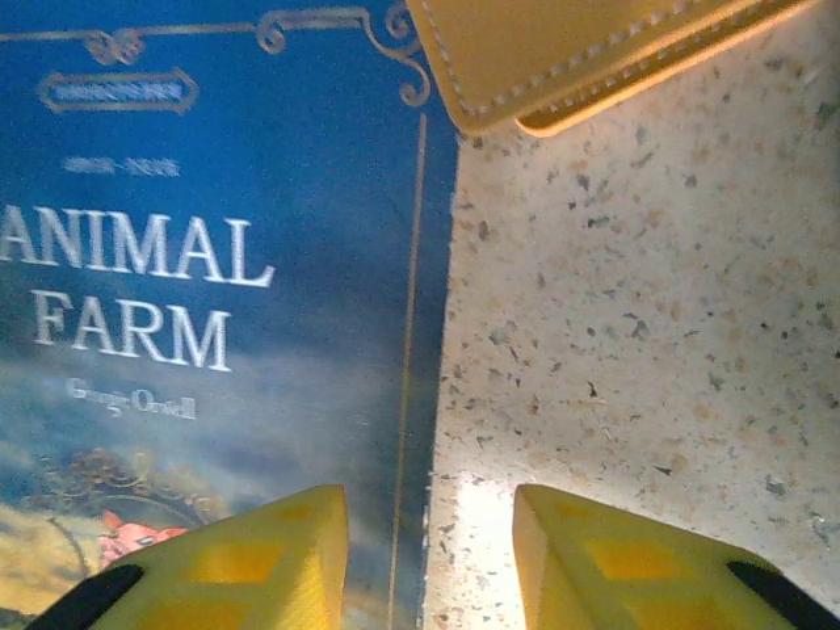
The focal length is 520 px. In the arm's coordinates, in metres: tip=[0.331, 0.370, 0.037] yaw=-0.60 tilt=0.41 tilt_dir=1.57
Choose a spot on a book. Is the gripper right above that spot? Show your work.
Book: pixel (229, 171)
Going straight down, the gripper lands at: (452, 464)
Error right in the image ≈ -0.041 m
Error up in the image ≈ 0.063 m
Image right, in the arm's axes = (cos(yaw), sin(yaw)) = (cos(-0.60), sin(-0.60)) = (0.825, -0.565)
Image up, in the arm's axes = (-sin(yaw), cos(yaw)) = (0.565, 0.825)
Move = error right × image right + error up × image up = -0.041 × (0.825, -0.565) + 0.063 × (0.565, 0.825) = (0.002, 0.075) m
New position = tip + move = (0.331, 0.370) + (0.002, 0.075) = (0.333, 0.445) m
Distance to move = √(0.002² + 0.075²) = 0.075 m
Lined up (within 0.02 m)? 0.075 ≥ 0.02, so no
